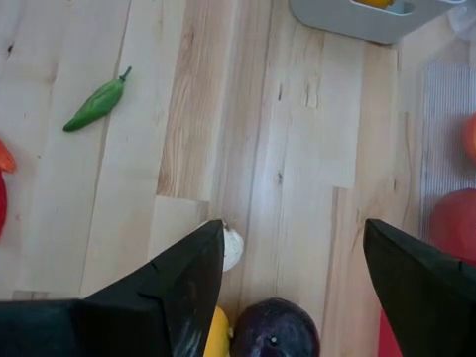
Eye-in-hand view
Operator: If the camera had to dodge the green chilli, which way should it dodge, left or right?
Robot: Right.
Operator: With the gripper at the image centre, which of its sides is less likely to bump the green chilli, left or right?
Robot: Right.
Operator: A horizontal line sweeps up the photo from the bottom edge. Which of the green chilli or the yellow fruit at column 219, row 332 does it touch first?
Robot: The yellow fruit.
